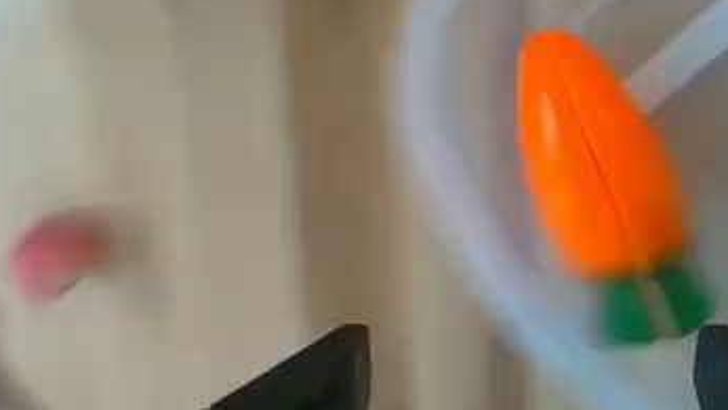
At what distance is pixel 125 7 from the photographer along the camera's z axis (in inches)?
10.48

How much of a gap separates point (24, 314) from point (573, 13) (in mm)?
262

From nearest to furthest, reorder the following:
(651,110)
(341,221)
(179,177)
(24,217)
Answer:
(651,110) → (341,221) → (179,177) → (24,217)

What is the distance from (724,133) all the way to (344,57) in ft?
0.410

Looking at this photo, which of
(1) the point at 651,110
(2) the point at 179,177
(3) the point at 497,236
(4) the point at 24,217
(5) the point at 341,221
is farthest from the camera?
(4) the point at 24,217

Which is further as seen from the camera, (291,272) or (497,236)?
(291,272)

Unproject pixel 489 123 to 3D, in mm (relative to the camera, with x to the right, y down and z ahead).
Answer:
(41, -27, 220)

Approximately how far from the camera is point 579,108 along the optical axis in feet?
0.553

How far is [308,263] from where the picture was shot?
0.852 ft

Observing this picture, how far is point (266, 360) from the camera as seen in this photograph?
0.278 meters

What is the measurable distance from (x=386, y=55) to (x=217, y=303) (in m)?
0.121

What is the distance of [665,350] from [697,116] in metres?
0.077

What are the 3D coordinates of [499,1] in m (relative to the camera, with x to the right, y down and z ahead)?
(0.042, -0.063, 0.211)

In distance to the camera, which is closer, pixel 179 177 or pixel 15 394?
pixel 179 177

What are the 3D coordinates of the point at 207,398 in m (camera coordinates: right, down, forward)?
(-0.064, 0.081, 0.295)

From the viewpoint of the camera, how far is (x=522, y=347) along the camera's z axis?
0.233 m

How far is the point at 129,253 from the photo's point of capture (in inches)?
11.49

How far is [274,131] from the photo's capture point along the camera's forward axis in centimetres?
25.3

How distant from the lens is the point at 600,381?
0.224 meters

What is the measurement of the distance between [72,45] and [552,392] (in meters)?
0.219

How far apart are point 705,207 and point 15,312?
287 millimetres

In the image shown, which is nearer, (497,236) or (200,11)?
(497,236)

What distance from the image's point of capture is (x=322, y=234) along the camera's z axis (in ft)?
0.834
